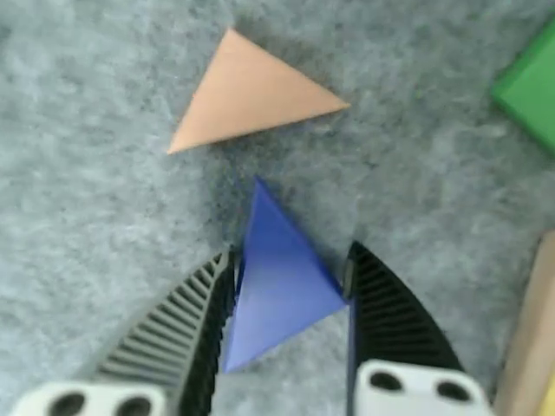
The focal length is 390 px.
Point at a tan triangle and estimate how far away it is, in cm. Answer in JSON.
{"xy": [252, 96], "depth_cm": 10.0}
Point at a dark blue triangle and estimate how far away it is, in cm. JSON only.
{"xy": [277, 287], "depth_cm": 11.6}
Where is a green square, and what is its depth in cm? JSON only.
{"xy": [531, 87], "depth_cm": 9.9}
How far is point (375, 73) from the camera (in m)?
0.106
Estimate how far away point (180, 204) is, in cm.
11.7
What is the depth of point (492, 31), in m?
0.104
